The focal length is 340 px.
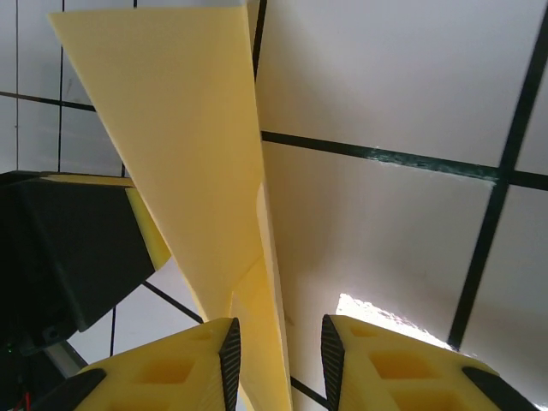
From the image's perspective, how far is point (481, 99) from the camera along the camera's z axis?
0.316 feet

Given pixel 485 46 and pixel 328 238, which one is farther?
pixel 328 238

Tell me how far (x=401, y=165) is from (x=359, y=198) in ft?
0.060

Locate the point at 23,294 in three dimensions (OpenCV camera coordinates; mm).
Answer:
(-91, 31, 121)

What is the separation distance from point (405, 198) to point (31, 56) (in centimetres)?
34.2

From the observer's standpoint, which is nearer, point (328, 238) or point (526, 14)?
point (526, 14)

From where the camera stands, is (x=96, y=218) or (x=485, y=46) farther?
(x=96, y=218)

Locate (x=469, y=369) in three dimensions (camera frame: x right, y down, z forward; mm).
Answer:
(36, 29, 61)

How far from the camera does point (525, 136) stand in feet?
0.298

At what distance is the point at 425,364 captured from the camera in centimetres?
6.4

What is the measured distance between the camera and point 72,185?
0.118m

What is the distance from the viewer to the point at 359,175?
0.121m

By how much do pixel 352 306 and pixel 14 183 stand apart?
12.8cm

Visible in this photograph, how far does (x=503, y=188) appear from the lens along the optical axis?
9.5 centimetres

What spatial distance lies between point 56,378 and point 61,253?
26.7 centimetres

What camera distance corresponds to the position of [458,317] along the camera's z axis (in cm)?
10.4

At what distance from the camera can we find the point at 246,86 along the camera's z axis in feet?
0.426
